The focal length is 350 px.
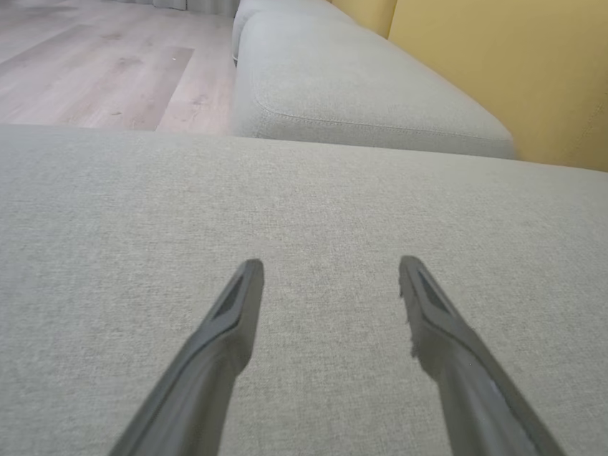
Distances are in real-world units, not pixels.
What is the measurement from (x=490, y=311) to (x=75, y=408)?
0.760 feet

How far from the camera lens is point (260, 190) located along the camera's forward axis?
0.982 ft

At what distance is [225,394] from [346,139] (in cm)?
57.5

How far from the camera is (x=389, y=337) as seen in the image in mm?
196

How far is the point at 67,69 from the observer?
1.56 meters

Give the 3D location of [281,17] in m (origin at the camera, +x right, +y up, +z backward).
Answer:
(-0.078, 0.753, -1.271)

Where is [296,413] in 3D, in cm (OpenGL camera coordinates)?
(-0.3, -8.6, -16.1)

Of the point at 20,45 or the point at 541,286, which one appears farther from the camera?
the point at 20,45

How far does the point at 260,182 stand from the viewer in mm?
310

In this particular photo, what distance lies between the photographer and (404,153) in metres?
0.42

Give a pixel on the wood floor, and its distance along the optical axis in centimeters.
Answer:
(50, 57), 167.0 centimeters

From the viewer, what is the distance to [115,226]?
0.24 metres

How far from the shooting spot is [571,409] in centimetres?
17.5

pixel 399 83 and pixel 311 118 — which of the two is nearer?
pixel 311 118

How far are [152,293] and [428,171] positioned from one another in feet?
0.98

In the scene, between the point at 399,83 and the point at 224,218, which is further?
the point at 399,83

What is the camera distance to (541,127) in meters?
0.68

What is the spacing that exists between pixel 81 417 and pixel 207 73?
1902 millimetres
